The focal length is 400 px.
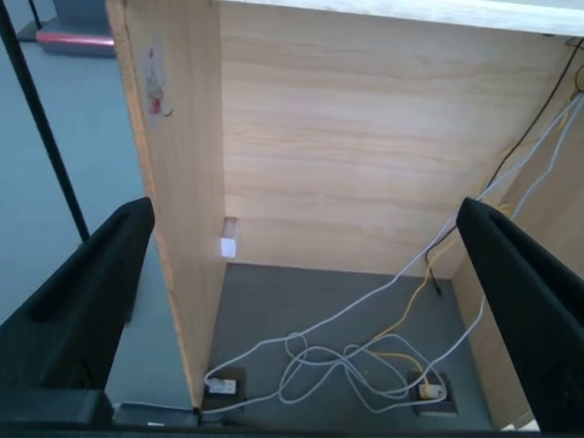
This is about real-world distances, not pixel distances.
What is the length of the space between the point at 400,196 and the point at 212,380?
2.164 ft

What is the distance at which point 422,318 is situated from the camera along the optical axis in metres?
1.199

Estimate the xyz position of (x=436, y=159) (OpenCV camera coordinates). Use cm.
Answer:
(34.1, -13.7, 99.4)

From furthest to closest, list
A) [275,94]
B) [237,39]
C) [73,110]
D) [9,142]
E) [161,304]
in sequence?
[73,110] > [9,142] > [161,304] > [275,94] > [237,39]

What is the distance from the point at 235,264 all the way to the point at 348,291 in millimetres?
348

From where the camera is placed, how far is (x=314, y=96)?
2.865 ft

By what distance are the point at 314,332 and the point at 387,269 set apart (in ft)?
1.024

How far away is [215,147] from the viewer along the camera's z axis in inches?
33.35

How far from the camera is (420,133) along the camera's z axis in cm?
94.4

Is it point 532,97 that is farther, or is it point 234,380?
point 234,380

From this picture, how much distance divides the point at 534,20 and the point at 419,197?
0.781 meters

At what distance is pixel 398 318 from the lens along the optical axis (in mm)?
1191

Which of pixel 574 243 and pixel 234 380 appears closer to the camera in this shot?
pixel 574 243

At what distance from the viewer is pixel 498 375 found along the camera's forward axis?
1038mm

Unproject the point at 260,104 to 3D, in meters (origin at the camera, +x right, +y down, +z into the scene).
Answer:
(-0.066, -0.241, 0.881)

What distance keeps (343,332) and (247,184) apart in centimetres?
48.8

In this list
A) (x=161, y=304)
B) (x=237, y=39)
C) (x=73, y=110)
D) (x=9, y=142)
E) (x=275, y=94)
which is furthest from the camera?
(x=73, y=110)

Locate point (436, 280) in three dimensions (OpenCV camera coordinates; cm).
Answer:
(44.6, 19.4, 128.8)

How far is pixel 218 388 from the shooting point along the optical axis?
99.1 centimetres

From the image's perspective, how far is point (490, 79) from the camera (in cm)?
85.8

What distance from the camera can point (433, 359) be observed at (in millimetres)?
1123

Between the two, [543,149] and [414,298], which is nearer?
[543,149]

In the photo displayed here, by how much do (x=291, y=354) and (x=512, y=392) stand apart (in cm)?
53.4
